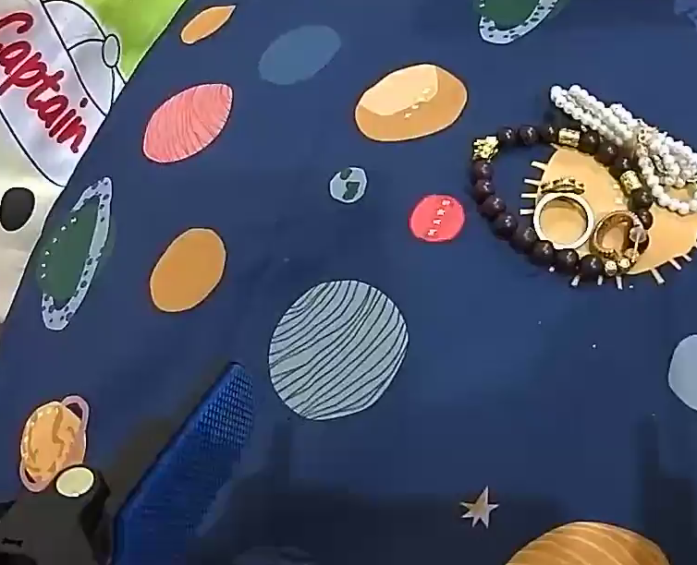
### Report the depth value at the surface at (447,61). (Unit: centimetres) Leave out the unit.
23

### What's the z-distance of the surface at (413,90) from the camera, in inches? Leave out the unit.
9

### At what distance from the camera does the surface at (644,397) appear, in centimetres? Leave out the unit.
15

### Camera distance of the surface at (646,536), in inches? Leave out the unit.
5

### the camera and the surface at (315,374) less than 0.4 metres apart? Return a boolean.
true

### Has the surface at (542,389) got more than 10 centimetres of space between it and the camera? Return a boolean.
true

